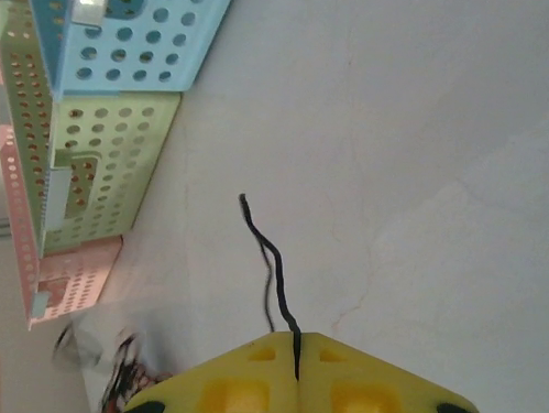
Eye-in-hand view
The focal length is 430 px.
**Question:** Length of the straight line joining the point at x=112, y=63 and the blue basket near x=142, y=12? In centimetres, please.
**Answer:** 3.6

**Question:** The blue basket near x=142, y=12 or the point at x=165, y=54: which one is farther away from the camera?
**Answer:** point at x=165, y=54

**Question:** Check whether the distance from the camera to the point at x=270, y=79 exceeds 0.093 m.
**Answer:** yes

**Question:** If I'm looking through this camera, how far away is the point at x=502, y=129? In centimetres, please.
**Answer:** 12.5

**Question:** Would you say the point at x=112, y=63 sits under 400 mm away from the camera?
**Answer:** yes

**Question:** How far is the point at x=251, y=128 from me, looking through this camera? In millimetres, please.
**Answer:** 239

